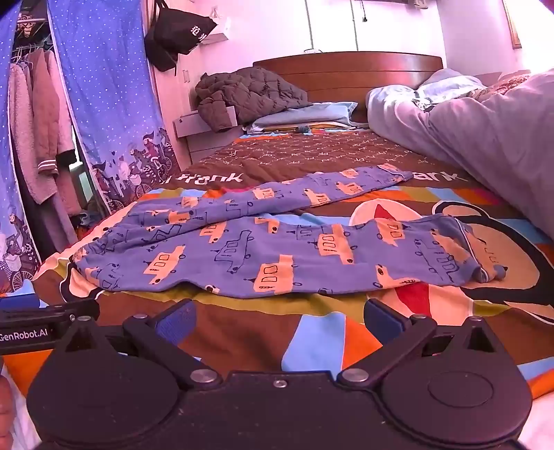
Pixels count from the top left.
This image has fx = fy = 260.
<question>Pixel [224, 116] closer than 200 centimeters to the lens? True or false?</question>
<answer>True</answer>
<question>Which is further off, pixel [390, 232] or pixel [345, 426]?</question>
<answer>Pixel [390, 232]</answer>
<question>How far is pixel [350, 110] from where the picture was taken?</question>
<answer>153.3 centimeters</answer>
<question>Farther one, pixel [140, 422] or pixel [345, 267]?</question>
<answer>Pixel [345, 267]</answer>
